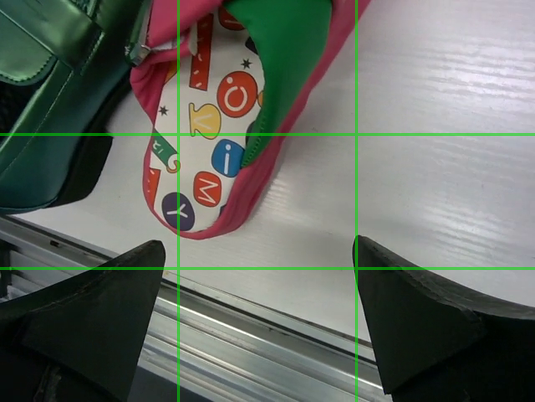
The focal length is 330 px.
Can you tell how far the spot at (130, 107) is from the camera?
From where the picture was taken, the spot at (130, 107) is about 25.6 cm away.
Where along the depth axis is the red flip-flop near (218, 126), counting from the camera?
The red flip-flop near (218, 126) appears at a camera distance of 19.8 cm.
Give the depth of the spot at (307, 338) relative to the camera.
As far as I can tell, the spot at (307, 338) is 26.8 cm from the camera.
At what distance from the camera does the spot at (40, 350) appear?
In this image, the depth of the spot at (40, 350) is roughly 6.9 cm.
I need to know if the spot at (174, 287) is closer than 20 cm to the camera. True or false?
False
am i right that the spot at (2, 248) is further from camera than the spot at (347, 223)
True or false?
True
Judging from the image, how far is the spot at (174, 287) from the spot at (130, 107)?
The Euclidean distance from the spot at (174, 287) to the spot at (130, 107) measures 15.6 cm.
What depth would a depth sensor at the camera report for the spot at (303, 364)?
Measured from the camera, the spot at (303, 364) is 26.7 cm away.
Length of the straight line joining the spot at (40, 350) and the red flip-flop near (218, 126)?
Measured in 3D, the distance from the spot at (40, 350) to the red flip-flop near (218, 126) is 15.2 cm.
